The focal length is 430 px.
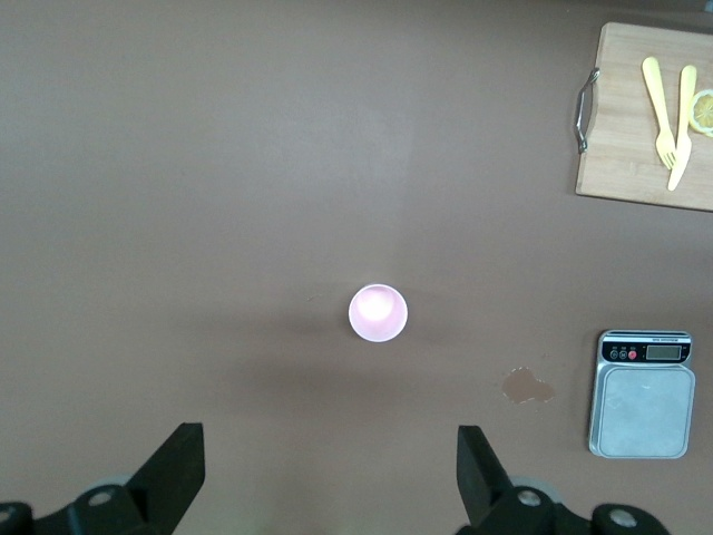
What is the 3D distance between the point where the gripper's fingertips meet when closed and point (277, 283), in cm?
49.1

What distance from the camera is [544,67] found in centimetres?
62.2

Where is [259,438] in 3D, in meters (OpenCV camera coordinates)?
(-0.156, 0.257, 0.665)

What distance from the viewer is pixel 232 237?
63.0 centimetres

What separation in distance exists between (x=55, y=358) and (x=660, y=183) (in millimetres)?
942

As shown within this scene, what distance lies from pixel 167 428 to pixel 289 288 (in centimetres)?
28.7

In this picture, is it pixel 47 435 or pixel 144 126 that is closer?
pixel 144 126

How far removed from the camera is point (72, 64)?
1.943 ft

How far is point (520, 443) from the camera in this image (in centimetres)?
68.6

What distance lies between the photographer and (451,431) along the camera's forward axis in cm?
67.9

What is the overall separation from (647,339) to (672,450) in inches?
7.02

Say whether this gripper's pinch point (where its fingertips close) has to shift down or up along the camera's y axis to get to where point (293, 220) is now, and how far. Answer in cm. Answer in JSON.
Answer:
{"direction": "up", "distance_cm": 13.8}

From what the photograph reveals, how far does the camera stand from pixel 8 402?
640 millimetres

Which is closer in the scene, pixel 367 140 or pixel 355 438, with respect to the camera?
pixel 367 140

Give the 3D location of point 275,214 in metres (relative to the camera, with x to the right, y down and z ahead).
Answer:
(-0.123, -0.084, 0.629)

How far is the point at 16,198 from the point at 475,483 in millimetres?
731

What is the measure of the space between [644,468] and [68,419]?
3.000 ft

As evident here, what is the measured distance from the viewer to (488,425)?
68.0 cm

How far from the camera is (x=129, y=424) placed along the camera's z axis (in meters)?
0.653

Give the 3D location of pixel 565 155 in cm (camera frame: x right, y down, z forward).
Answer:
(30.6, -17.4, 63.8)

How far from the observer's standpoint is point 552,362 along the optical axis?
2.211 ft

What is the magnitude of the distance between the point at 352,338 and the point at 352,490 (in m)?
0.249

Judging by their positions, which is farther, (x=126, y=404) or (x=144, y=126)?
(x=126, y=404)

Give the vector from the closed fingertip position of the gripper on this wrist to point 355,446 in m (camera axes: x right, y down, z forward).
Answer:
(0.004, 0.210, 0.510)

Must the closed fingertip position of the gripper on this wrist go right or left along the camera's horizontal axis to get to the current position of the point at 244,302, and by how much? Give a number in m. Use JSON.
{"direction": "left", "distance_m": 0.161}
